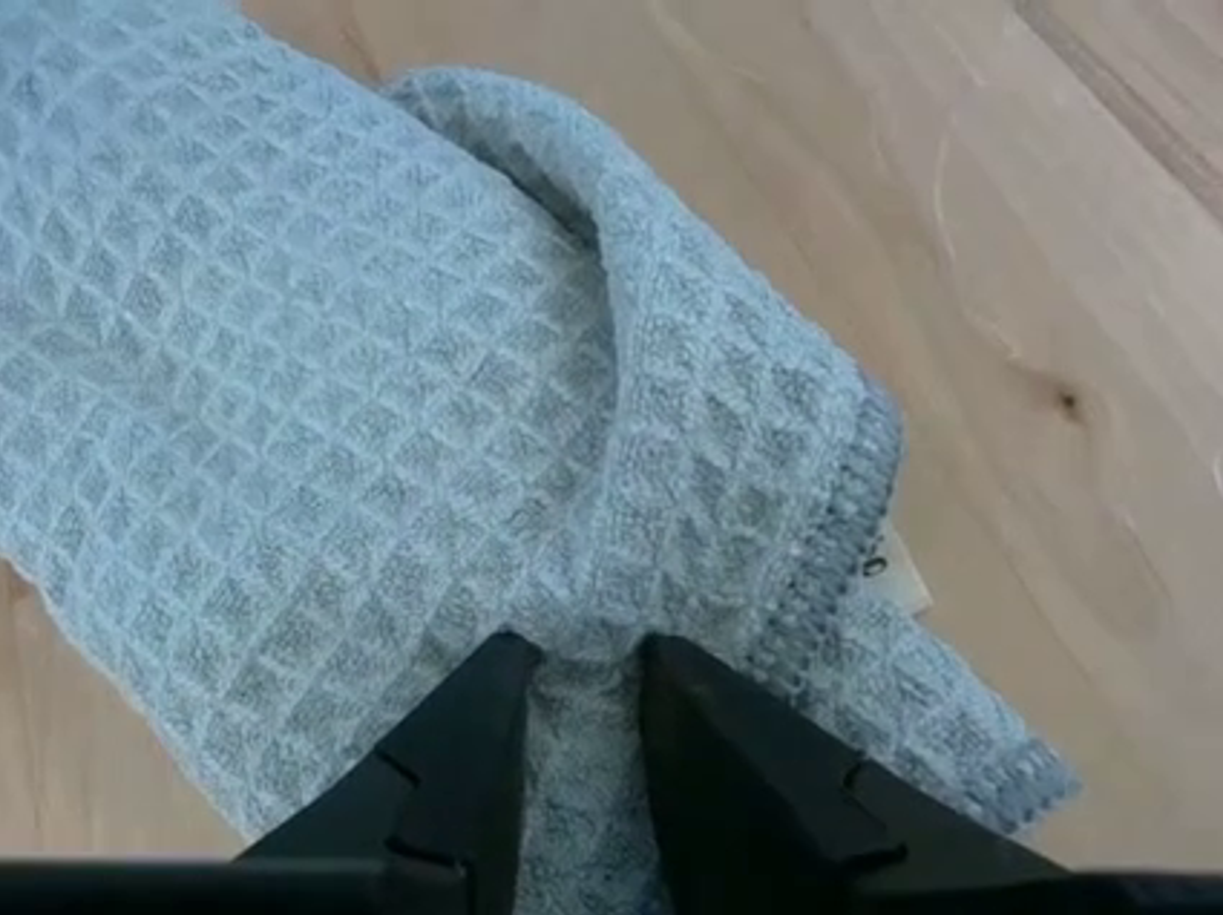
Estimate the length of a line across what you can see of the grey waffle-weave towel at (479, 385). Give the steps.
Physical span ~ 9.7 cm
Edge pixels: (129, 690), (683, 209)
Span in the image = sqrt((683 - 129)**2 + (690 - 209)**2) = 734 px
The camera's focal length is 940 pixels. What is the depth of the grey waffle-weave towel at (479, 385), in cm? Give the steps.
Depth = focal length * physical span / span in the image = 940 * 9.7 / 734 = 12.4 cm
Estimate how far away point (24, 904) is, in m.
0.03
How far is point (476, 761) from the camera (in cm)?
7.3
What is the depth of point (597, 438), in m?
0.12
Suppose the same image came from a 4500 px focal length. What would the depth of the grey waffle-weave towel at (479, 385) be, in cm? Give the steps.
Depth = focal length * physical span / span in the image = 4500 * 9.7 / 734 = 59.5 cm
